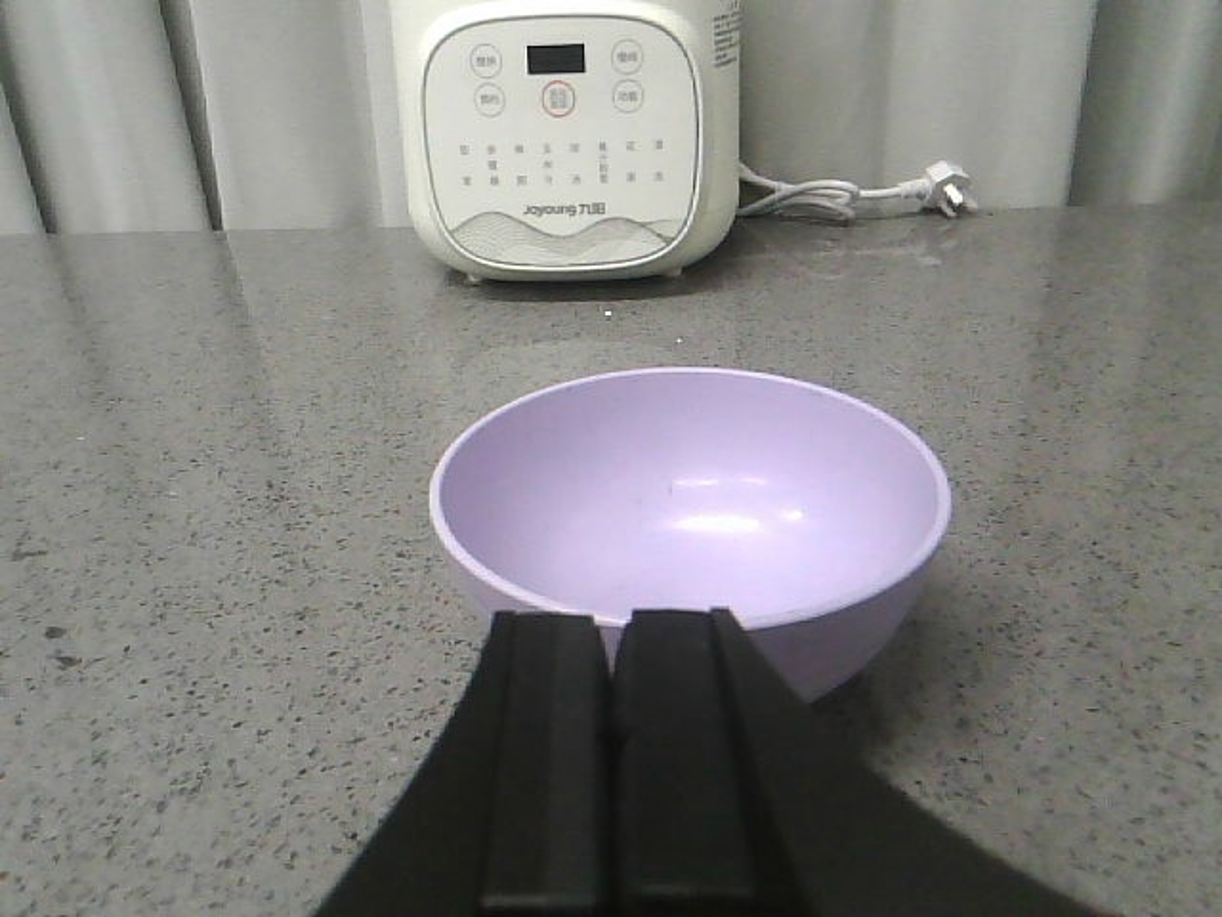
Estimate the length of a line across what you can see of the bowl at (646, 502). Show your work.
True size ~ 12.8 cm
Opposite edges: (443, 455), (924, 568)
Size in the image = sqrt((924 - 443)**2 + (568 - 455)**2) = 494 px
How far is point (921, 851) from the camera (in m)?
0.068
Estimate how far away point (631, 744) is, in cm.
8.6
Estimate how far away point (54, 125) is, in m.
0.720
